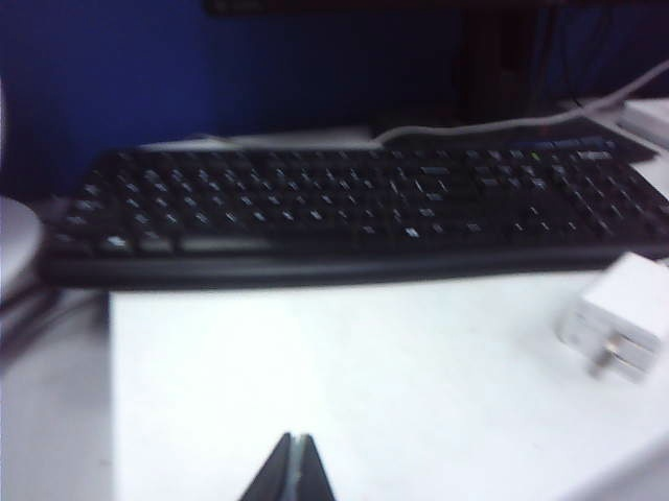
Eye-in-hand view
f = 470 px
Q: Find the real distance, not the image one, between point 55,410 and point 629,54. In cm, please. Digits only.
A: 78.2
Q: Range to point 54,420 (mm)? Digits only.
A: 275
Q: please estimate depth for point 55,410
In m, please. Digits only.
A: 0.281
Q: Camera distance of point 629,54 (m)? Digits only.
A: 0.667
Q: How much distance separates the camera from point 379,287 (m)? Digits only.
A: 0.297
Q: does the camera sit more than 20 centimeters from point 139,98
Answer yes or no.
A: Yes
